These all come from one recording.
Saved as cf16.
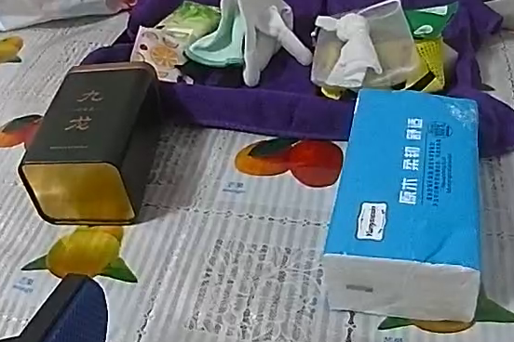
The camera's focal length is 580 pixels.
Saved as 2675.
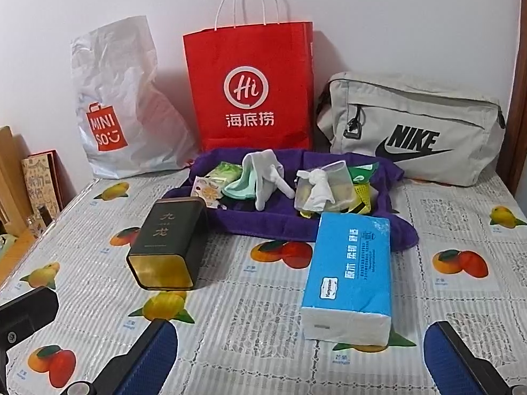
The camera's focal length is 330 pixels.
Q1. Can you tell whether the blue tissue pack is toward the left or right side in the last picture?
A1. right

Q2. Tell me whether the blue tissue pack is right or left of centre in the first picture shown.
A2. right

